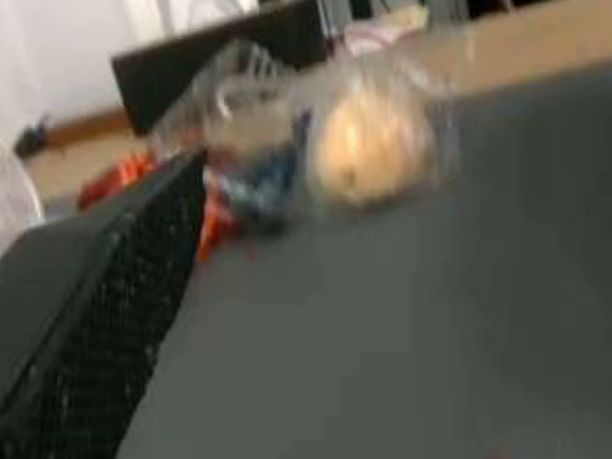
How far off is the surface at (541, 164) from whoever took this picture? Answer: The estimated depth of the surface at (541, 164) from the camera is 0.432 meters.
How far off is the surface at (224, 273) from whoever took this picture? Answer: The estimated depth of the surface at (224, 273) from the camera is 0.463 meters.
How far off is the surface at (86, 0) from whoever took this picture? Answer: The estimated depth of the surface at (86, 0) from the camera is 0.900 meters.
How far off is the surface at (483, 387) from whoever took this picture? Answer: The estimated depth of the surface at (483, 387) from the camera is 0.289 meters.
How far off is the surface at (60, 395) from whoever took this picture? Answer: The estimated depth of the surface at (60, 395) from the camera is 0.088 meters.
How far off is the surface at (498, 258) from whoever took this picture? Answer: The estimated depth of the surface at (498, 258) from the camera is 0.363 meters.
